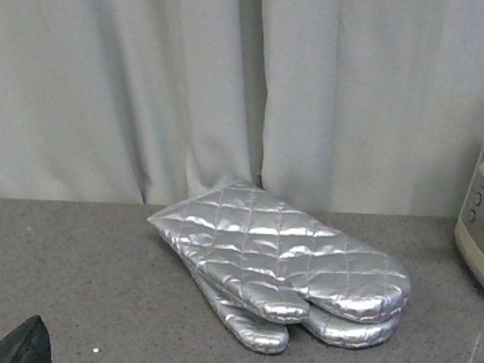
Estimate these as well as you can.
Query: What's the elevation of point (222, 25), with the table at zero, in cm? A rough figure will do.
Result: Around 24 centimetres.
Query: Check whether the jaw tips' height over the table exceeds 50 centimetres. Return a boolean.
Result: False.
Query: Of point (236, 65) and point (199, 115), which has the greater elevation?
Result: Point (236, 65).
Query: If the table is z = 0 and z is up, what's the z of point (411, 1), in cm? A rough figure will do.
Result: Around 27 centimetres.
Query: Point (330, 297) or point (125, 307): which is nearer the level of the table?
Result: Point (125, 307).
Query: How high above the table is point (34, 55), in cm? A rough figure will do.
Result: Around 20 centimetres.
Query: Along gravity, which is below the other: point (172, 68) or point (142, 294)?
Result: Point (142, 294).
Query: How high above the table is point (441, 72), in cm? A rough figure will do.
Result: Around 20 centimetres.
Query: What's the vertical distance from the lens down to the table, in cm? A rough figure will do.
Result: Around 35 centimetres.
